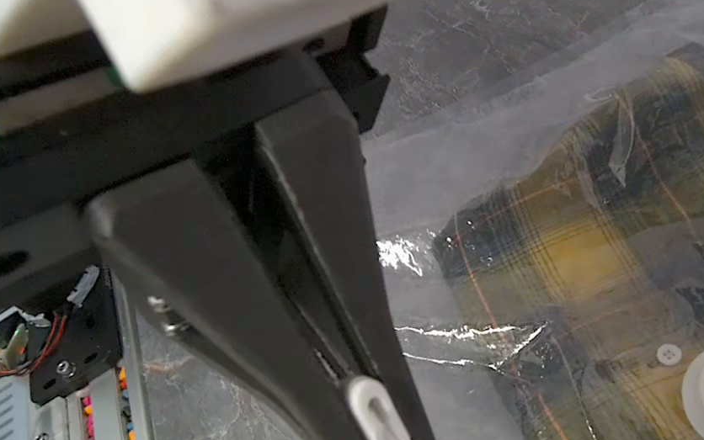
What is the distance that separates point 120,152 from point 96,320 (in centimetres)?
43.5

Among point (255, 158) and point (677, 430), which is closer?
point (255, 158)

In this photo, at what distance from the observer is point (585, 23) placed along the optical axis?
18.94 inches

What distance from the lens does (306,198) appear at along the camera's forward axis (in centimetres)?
12.9

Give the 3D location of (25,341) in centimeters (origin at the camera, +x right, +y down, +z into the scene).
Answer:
(-25.5, 9.7, 52.9)

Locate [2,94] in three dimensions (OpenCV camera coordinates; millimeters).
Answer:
(-56, -18, 117)

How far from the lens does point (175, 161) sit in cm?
12.0

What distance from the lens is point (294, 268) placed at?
5.42 inches

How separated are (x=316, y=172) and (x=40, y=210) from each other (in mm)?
48

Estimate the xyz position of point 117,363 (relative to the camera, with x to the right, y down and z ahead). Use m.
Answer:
(-0.176, 0.109, 0.491)

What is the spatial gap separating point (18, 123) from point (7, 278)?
0.081 feet

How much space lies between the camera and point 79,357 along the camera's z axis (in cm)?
49.6

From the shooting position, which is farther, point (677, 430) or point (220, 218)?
point (677, 430)

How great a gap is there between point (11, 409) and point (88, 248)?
1.510ft

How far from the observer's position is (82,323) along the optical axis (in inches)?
20.28

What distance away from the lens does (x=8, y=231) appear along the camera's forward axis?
108 millimetres

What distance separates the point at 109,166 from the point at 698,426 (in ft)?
0.83

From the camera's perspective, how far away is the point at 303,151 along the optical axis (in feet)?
0.42

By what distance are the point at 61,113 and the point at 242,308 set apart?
43 millimetres

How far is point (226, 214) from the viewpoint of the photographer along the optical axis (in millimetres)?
119
